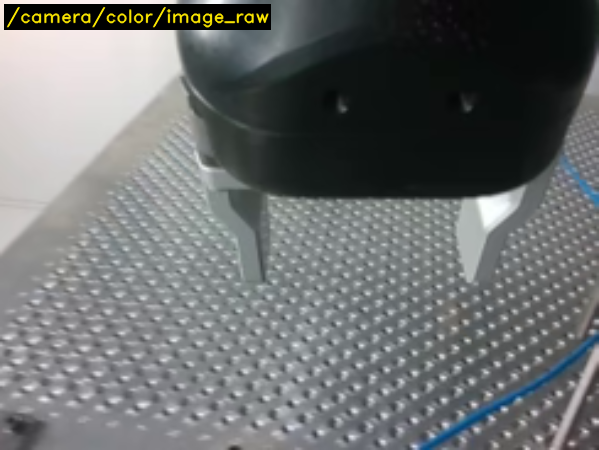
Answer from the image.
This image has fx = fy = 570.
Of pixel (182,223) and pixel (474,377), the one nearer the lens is pixel (474,377).
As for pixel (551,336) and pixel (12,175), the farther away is pixel (12,175).
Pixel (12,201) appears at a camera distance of 1.804 m.
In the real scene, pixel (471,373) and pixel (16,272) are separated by 0.379 m, point to point.
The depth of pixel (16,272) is 0.492 m.
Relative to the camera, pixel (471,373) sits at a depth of 0.400 m.
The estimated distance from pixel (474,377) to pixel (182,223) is 0.305 m.
